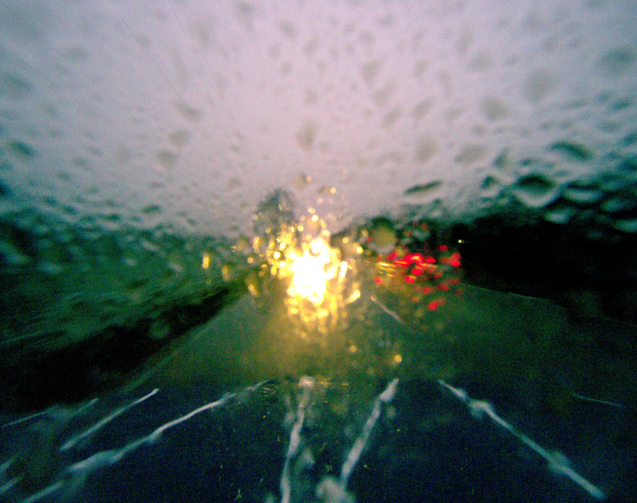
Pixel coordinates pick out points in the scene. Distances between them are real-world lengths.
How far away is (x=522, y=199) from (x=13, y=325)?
22.5 m

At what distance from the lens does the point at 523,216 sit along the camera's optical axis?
46.8ft

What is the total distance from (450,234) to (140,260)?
86527mm

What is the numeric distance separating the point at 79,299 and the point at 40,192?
2045cm

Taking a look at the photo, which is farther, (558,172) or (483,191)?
(483,191)

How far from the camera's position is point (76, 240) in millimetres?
4713

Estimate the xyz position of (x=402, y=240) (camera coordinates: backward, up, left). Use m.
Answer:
(-32.91, 1.42, -10.68)

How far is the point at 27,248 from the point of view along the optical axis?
13.8 ft

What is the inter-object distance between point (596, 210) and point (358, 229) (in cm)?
4865

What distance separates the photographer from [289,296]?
8.97 metres

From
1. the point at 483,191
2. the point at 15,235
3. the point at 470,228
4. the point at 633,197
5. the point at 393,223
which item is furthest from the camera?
the point at 393,223

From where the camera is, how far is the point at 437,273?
694cm

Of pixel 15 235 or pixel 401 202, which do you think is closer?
pixel 15 235

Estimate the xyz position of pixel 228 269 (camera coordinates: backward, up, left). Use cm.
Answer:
(-4370, -309, 1552)

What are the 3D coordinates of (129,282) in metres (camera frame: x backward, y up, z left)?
(-28.77, -3.55, 21.72)

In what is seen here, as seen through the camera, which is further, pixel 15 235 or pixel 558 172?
pixel 558 172

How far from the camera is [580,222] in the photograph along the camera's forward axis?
1000 centimetres

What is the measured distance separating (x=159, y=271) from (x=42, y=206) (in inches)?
1695

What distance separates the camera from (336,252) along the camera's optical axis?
64569 mm

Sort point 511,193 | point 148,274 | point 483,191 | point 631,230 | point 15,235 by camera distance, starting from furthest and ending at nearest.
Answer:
1. point 148,274
2. point 483,191
3. point 511,193
4. point 631,230
5. point 15,235

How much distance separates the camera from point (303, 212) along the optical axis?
141 ft

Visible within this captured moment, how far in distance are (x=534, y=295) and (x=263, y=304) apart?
795 cm

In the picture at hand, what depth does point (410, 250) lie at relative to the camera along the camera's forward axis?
26246 mm
